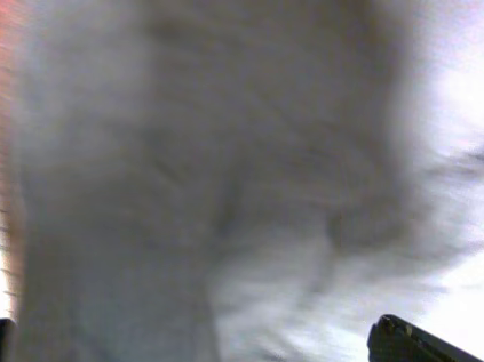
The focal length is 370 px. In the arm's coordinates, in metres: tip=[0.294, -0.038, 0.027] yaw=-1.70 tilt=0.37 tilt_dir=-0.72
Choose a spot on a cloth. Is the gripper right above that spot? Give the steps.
Cloth: pixel (171, 206)
Spot straight below the gripper: (170, 283)
Offset right in the image ≈ 0.000 m
Offset up in the image ≈ 0.028 m
Image right, in the arm's axes = (cos(yaw), sin(yaw)) = (cos(-1.70), sin(-1.70)) = (-0.129, -0.992)
Image up, in the arm's axes = (-sin(yaw), cos(yaw)) = (0.992, -0.129)
Move = offset right × image right + offset up × image up = 0.000 × (-0.129, -0.992) + 0.028 × (0.992, -0.129) = (0.028, -0.004) m
New position = tip + move = (0.294, -0.038) + (0.028, -0.004) = (0.322, -0.042) m
Distance to move = √(0.028² + (-0.004)²) = 0.028 m
Lined up (within 0.02 m)? 0.028 ≥ 0.02, so no
